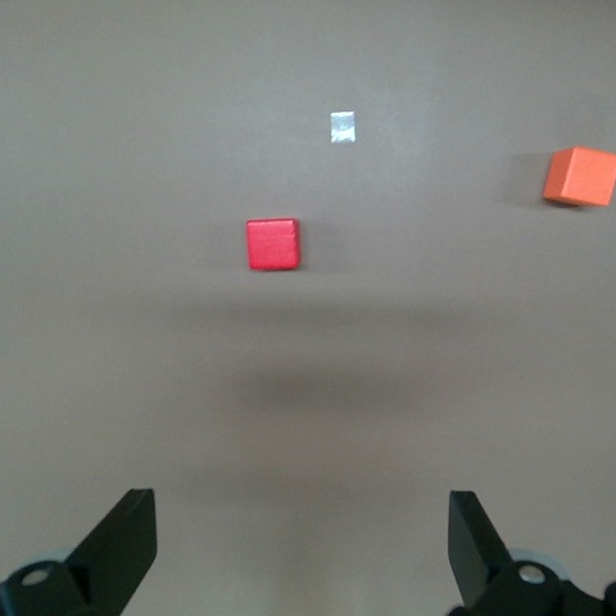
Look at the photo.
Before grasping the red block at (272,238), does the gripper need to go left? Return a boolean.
True
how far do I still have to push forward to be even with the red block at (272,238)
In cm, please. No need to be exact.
Roughly 34cm ahead of the tips.
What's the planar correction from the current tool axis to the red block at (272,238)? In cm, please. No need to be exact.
Go 5cm to the left and 11cm up.
